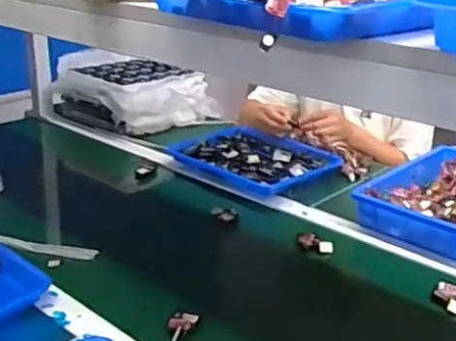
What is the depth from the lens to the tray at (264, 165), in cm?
122.0
